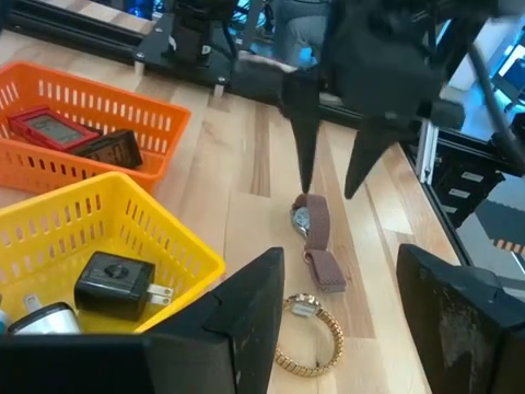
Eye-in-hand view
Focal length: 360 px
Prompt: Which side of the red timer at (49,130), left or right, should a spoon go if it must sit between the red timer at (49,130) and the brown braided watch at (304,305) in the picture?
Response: Right.

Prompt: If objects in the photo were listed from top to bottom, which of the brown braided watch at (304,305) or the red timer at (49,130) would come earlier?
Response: The red timer.

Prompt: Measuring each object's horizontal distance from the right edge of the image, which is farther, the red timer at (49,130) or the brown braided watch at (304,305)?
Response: The red timer.

